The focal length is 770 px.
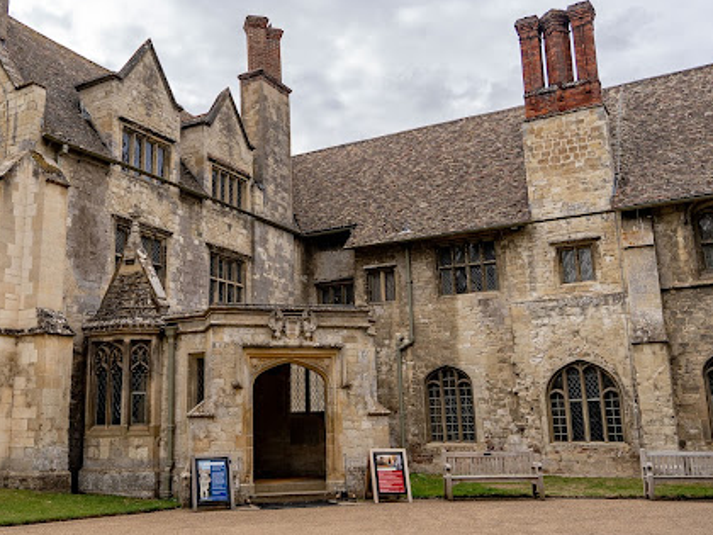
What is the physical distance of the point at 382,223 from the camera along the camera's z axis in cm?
2473

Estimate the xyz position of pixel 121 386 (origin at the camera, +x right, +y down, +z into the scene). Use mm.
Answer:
(-5238, 2645, 16826)

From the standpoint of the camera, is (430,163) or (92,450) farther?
(430,163)

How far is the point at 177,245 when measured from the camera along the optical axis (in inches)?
827

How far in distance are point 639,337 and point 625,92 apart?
9103mm

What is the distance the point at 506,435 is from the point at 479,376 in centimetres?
178

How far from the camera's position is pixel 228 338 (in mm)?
15482

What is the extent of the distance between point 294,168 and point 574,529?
21.0 m

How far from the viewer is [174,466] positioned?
52.6 feet

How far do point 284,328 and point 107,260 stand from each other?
551 centimetres

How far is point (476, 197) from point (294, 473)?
32.5 feet

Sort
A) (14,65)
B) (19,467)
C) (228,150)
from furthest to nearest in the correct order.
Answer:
1. (228,150)
2. (14,65)
3. (19,467)

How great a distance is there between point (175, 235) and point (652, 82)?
52.1 feet

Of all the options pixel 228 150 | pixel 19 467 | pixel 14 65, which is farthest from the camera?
pixel 228 150

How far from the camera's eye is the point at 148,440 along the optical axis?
53.1 feet

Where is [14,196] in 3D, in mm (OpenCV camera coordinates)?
(-7641, -1589, 16584)

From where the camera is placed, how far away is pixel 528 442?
2149 centimetres

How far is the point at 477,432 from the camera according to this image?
2216 cm

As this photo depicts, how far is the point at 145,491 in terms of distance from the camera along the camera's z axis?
15841mm

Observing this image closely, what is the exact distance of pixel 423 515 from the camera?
13.3 meters

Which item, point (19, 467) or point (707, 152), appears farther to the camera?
point (707, 152)

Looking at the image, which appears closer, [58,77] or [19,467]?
[19,467]

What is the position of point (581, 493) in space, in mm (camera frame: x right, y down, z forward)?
(4663, 4705, 16616)
